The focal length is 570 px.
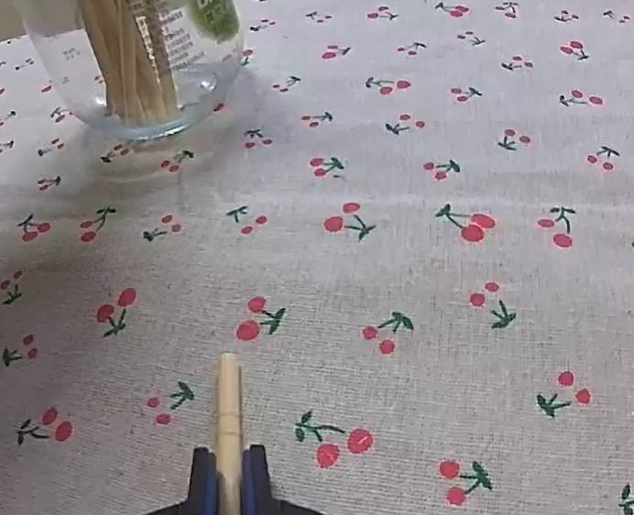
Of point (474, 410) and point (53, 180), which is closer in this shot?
point (474, 410)

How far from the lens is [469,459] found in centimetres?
11.9

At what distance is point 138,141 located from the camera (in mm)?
230

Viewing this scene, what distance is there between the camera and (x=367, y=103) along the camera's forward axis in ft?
0.722

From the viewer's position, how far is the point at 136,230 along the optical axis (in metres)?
0.189

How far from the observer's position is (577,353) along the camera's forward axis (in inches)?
5.22

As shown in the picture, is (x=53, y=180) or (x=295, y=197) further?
(x=53, y=180)

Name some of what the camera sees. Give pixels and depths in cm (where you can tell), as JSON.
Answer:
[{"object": "cherry-print tablecloth", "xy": [503, 286], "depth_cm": 15.0}, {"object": "glass jar", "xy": [127, 2]}]

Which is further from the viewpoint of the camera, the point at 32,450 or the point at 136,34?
the point at 136,34

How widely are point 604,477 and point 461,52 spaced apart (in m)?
0.189

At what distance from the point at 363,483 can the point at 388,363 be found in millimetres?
32

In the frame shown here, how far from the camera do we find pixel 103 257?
18.2cm

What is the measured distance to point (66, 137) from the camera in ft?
0.801

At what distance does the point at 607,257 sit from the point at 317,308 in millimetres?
88

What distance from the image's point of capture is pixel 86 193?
210 mm

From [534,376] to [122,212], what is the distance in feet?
0.489

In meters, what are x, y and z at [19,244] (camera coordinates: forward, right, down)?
(0.195, -0.113, -0.008)

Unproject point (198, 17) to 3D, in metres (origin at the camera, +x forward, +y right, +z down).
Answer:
(0.194, -0.041, -0.090)
